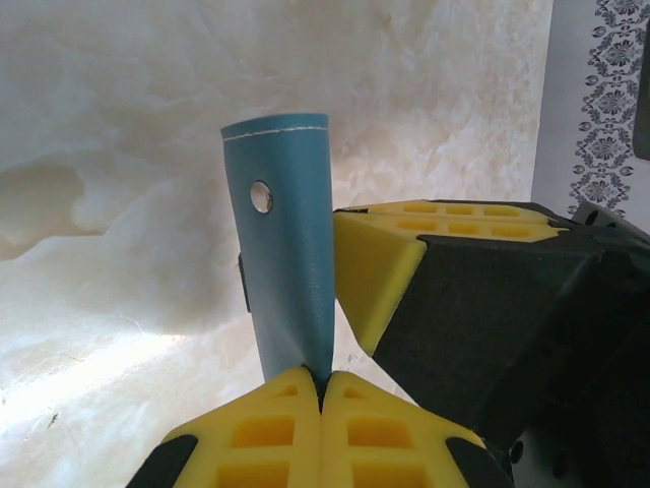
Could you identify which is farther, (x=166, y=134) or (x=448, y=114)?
(x=448, y=114)

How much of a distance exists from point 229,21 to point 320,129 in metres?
0.116

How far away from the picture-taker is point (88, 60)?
128 millimetres

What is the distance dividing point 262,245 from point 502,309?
5.6 centimetres

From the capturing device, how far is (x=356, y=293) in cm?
10.9

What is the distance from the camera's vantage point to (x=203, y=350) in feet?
0.593

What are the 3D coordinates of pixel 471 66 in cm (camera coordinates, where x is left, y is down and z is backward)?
(-13.3, -15.7, -34.4)

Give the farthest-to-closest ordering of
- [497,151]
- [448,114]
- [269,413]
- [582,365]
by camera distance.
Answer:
[497,151]
[448,114]
[582,365]
[269,413]

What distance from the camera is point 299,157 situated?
7.5 centimetres

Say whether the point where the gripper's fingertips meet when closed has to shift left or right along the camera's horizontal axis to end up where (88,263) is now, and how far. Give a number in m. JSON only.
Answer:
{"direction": "left", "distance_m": 0.080}

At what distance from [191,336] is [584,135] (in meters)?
0.603

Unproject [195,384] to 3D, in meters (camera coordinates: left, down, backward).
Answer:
(0.056, 0.062, -0.180)

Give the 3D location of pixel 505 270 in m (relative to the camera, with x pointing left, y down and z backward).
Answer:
(-0.041, 0.005, -0.088)

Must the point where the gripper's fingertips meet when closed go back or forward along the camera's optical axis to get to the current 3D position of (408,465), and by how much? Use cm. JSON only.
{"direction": "back", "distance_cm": 3.6}

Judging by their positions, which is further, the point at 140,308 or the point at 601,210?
the point at 140,308

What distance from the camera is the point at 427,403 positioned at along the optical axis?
10.4 centimetres

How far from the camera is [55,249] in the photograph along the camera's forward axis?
0.129m

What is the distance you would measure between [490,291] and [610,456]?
0.041m

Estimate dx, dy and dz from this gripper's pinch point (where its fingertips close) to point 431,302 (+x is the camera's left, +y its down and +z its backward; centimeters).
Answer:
(-2.6, -2.1, -0.2)

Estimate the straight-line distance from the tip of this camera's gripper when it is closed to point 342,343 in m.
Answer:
0.173

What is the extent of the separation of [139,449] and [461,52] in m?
0.349

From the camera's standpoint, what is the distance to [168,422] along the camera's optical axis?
172mm

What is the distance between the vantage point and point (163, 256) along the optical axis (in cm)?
15.8

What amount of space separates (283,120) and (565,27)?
0.638 m

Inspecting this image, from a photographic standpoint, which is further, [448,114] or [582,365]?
[448,114]

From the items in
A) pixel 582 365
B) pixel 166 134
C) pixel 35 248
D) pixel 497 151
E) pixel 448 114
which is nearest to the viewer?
pixel 582 365

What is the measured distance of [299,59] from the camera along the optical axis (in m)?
0.194
